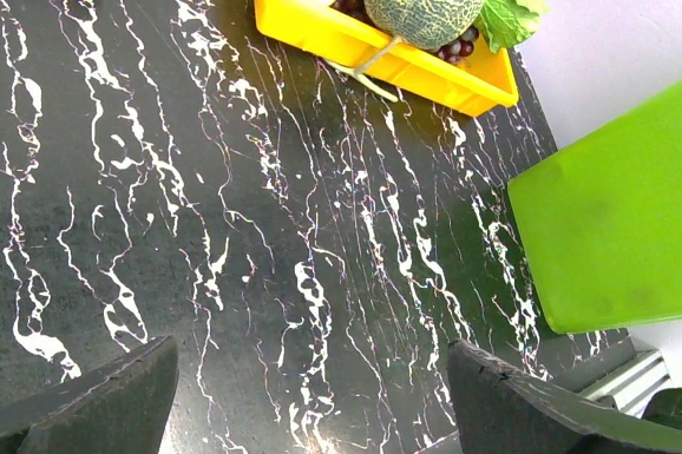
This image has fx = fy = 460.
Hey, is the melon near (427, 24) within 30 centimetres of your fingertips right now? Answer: No.
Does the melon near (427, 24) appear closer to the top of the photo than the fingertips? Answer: Yes.
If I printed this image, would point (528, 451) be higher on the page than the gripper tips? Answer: No.
